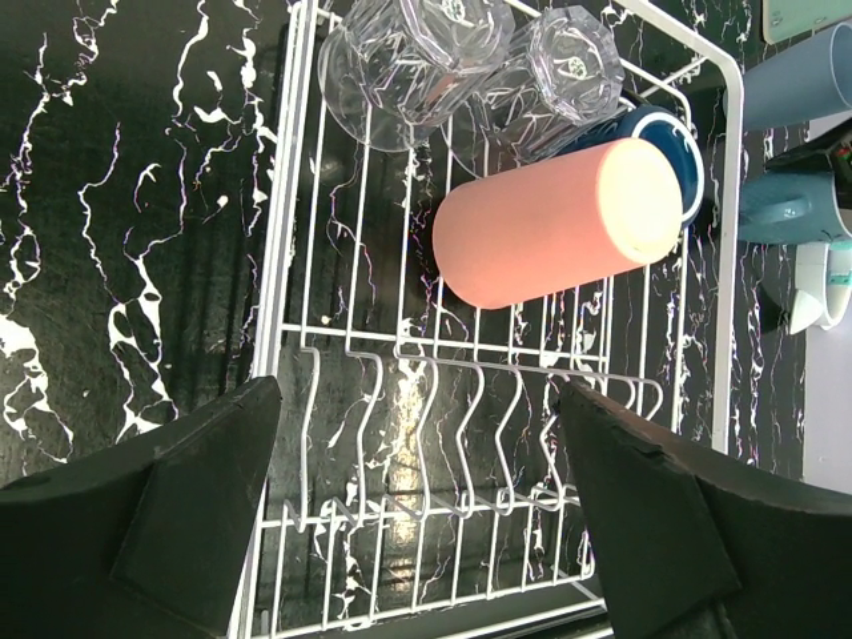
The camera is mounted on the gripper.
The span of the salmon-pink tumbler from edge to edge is 6.7 centimetres.
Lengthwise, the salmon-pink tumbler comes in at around 14.2 centimetres.
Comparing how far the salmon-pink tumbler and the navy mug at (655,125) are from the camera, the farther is the navy mug.
